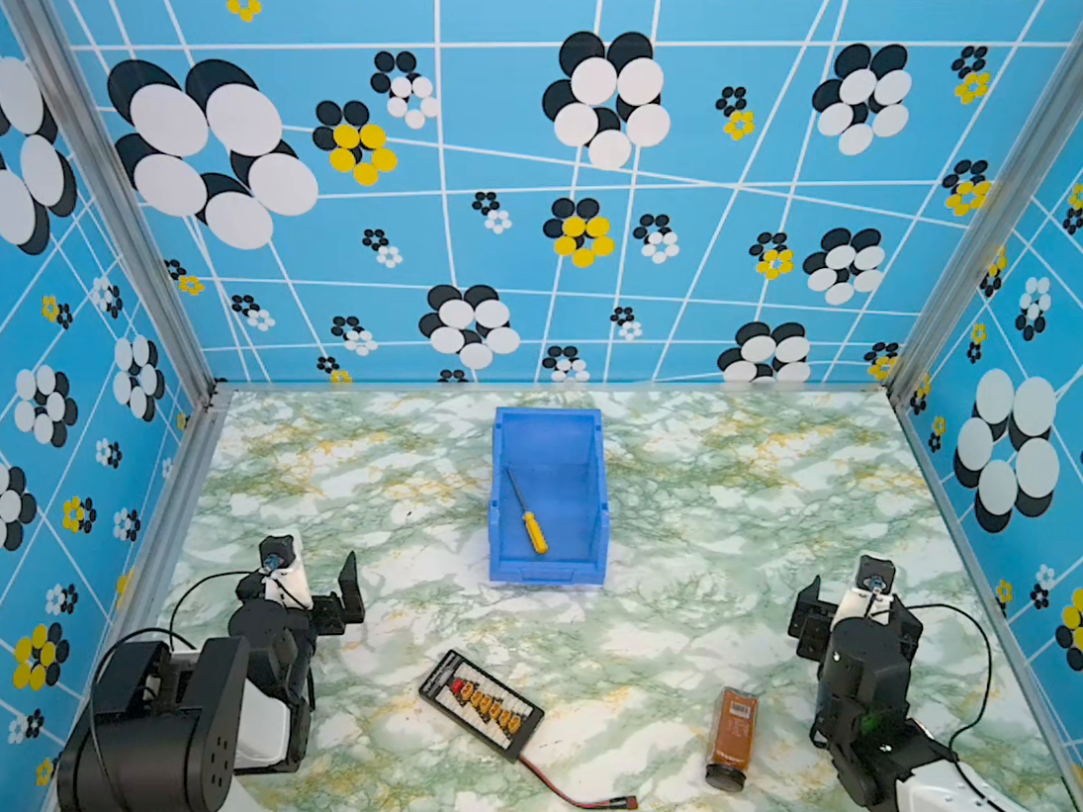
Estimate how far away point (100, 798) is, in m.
0.45
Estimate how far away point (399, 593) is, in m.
0.99
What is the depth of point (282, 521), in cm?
106.2
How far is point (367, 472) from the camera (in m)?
1.12
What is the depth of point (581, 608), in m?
0.97
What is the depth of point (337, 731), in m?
0.87
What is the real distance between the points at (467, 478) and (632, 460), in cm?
25.8
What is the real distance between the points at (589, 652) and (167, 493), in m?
0.71
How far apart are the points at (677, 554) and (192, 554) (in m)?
0.68
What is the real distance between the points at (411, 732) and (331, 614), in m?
0.18
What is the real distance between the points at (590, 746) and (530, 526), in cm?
30.5
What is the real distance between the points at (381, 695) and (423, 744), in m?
0.08
